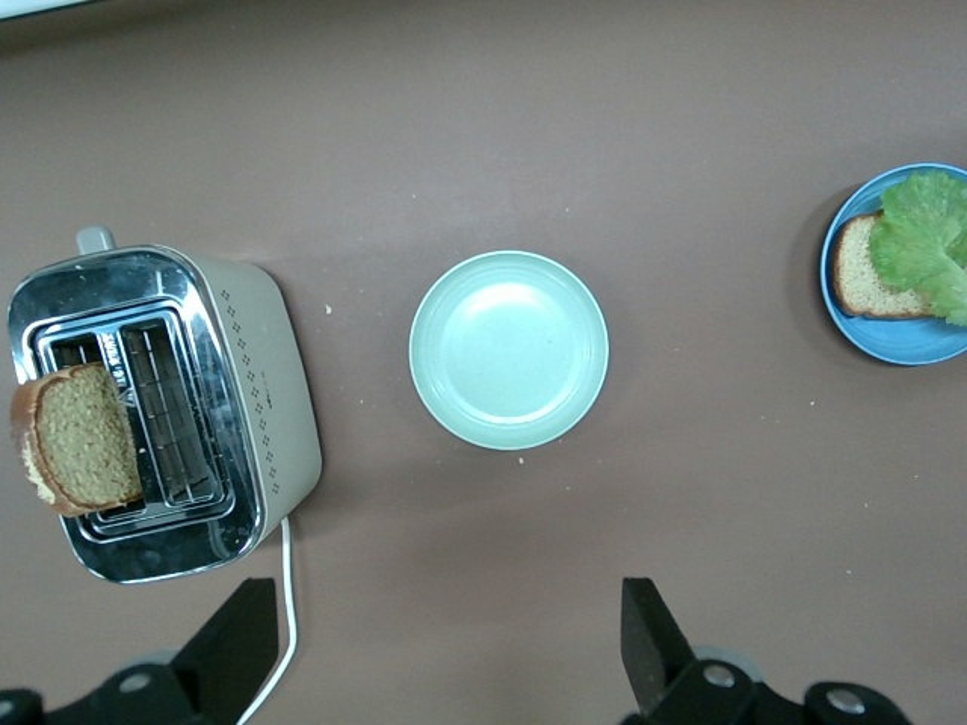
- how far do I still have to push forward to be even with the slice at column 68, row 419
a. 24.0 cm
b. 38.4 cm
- a
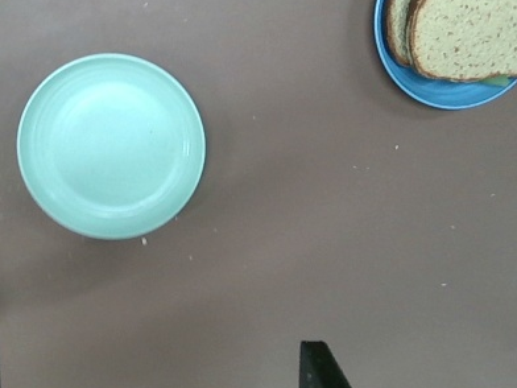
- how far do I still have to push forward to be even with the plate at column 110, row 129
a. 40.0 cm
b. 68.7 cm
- a
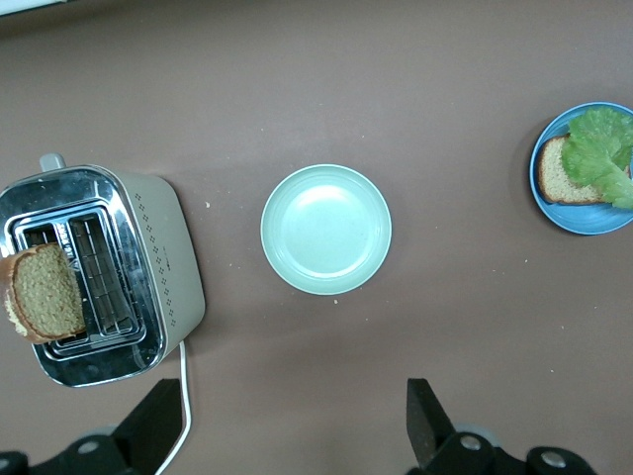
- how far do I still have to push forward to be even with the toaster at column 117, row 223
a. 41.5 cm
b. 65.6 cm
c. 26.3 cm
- c
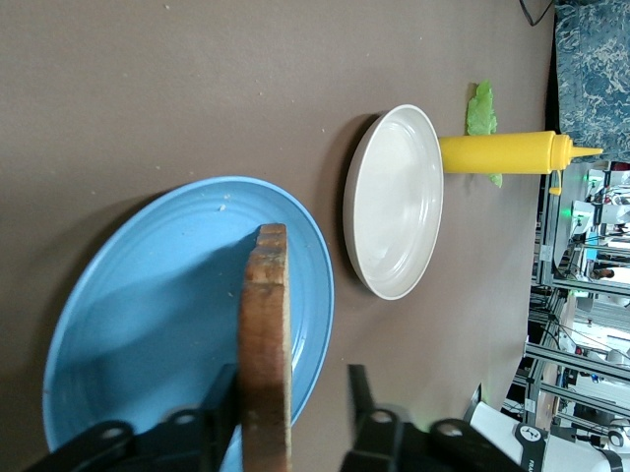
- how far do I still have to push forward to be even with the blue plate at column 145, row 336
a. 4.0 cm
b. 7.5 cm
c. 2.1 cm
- a
